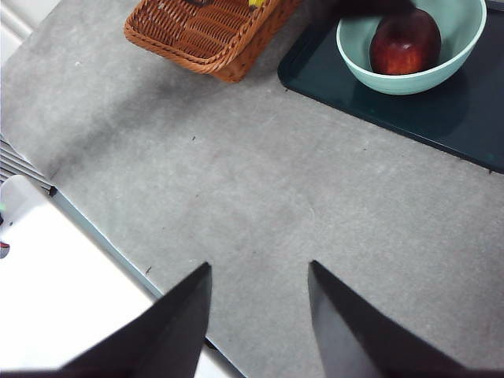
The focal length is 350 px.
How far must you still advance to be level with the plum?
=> roughly 21.9 cm
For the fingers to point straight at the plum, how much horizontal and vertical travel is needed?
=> right 12.3 cm; up 7.9 cm
